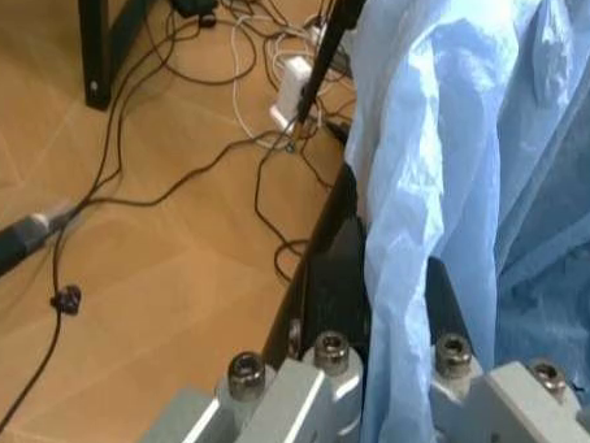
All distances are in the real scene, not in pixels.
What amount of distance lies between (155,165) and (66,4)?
56.9cm

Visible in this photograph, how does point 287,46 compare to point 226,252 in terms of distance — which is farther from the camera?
point 287,46

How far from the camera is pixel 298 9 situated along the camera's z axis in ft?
5.947

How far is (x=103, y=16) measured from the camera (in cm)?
105.6

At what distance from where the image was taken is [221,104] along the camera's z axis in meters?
1.347

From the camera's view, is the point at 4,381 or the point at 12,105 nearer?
the point at 4,381

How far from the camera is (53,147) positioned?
1092mm

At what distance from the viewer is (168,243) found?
1033 millimetres

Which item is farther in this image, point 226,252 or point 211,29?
point 211,29

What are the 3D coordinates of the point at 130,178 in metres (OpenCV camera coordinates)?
(-0.407, -0.079, 1.103)

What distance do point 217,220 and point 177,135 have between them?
24.9 cm

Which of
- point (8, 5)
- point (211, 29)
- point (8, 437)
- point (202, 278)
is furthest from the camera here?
point (211, 29)

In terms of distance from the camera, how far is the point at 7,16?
4.222 feet

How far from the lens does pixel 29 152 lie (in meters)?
1.064

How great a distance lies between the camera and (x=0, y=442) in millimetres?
746

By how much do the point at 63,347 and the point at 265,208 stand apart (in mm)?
538

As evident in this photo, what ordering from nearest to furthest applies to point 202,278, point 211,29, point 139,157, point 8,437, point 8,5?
1. point 8,437
2. point 202,278
3. point 139,157
4. point 8,5
5. point 211,29

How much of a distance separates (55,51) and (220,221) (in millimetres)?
627

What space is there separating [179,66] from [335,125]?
519 millimetres

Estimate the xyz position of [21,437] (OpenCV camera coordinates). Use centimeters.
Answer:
(-46.8, 28.0, 75.6)

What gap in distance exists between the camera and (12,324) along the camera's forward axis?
0.851 meters

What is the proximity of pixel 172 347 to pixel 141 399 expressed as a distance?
0.101 m

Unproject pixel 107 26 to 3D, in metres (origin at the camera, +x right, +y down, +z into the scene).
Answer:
(-0.453, -0.357, 1.088)
